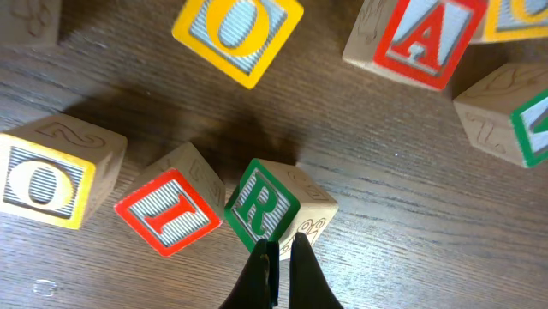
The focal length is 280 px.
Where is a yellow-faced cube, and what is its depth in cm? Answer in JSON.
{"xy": [62, 154], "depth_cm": 9.2}
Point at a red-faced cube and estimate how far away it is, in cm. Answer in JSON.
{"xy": [166, 209], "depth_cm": 10.4}
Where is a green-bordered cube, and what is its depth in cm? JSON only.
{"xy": [280, 205], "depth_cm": 10.1}
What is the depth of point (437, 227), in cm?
16.0
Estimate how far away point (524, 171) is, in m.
0.15
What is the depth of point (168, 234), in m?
0.11
